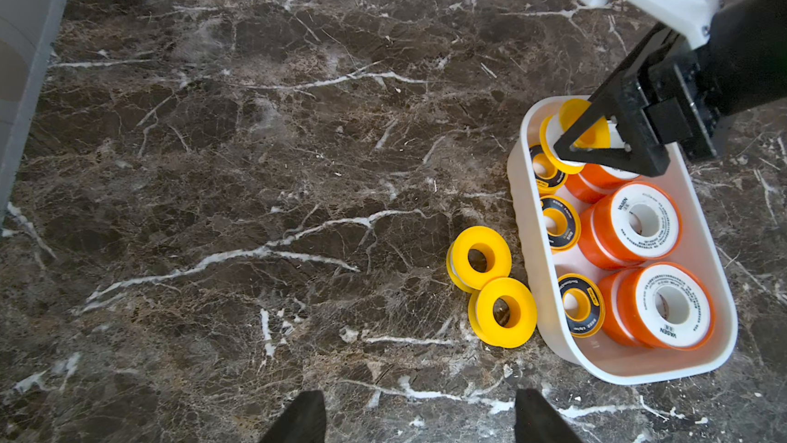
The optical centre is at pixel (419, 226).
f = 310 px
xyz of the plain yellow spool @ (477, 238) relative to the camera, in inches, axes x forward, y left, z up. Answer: 11.7, -2.3, -0.3
